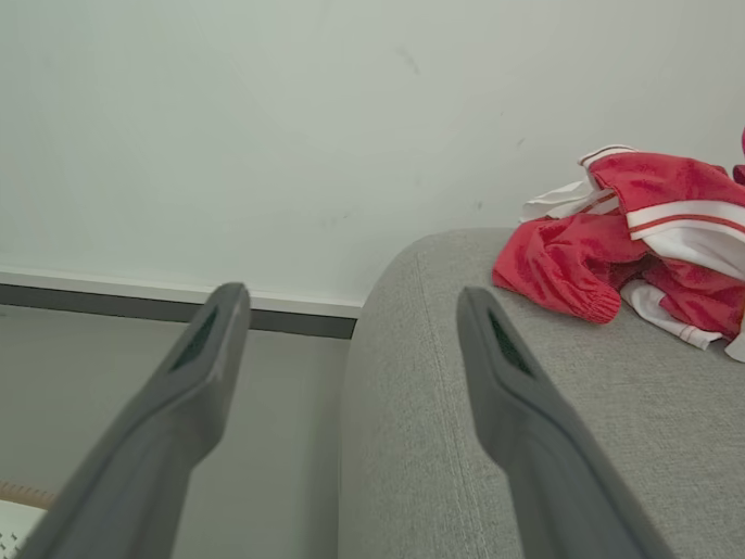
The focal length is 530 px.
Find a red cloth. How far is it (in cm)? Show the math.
Position in the image: (570, 258)
Edge pixels: (515, 231), (626, 281)
Size in the image = √((626 − 515)² + (281 − 231)²) = 122 px
Real size ≈ 8.4 cm
Distance from the camera = focal length × real size / size in the image = 530 × 8.4 / 122 = 36.5 cm
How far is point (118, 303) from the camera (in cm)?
81.2
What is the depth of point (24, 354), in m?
0.737
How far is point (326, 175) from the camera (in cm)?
71.0
